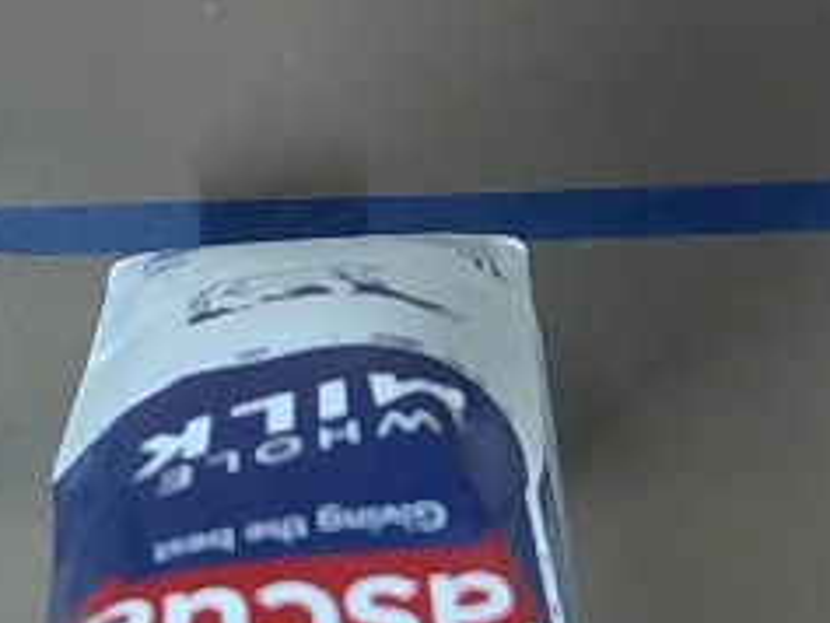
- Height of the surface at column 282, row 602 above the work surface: 18.4 cm
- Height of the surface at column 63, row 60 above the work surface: 0.0 cm
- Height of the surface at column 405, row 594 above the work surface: 18.4 cm
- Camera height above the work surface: 31.5 cm
